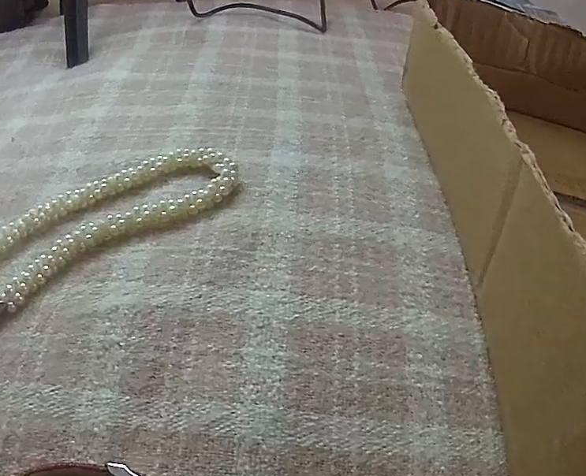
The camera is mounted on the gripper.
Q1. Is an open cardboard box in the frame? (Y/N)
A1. Y

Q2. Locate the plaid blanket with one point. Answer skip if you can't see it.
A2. (255, 343)

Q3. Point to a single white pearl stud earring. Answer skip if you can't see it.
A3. skip

